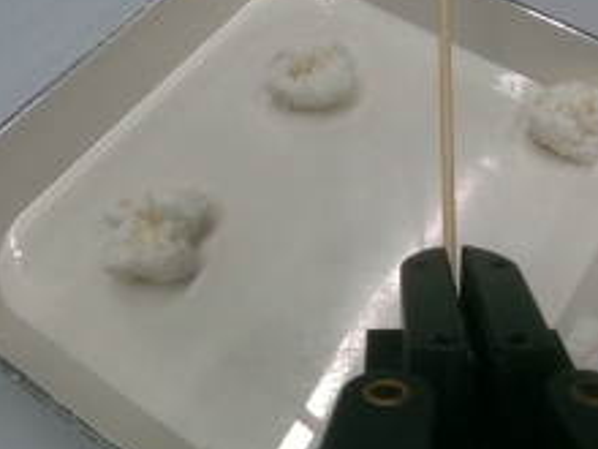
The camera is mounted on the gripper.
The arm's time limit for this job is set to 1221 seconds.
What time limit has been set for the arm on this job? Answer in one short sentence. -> The time limit is 1221 seconds.
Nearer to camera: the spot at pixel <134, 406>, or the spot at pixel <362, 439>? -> The spot at pixel <362, 439>.
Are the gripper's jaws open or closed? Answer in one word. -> Closed
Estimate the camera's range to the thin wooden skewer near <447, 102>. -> 6.5 in.
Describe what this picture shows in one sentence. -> A black gripper holds a thin wooden stick over a shallow off-white tray with fluffy white clumps spread out on it.
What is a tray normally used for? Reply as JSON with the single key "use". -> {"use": "holding or carrying items"}
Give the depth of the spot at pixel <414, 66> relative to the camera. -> 7.0 in.
